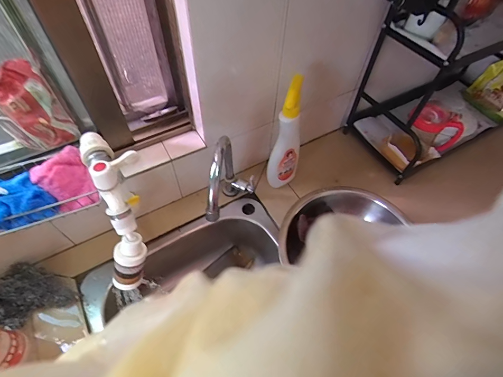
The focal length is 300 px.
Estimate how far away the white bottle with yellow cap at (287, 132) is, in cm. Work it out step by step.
Edge pixels: (302, 74), (275, 188)
Actual size ≈ 24.9 cm
Size in the image = sqrt((302 - 275)^2 + (188 - 74)^2) = 117 px
Distance = focal length * actual size / size in the image = 300 * 24.9 / 117 = 63.8 cm
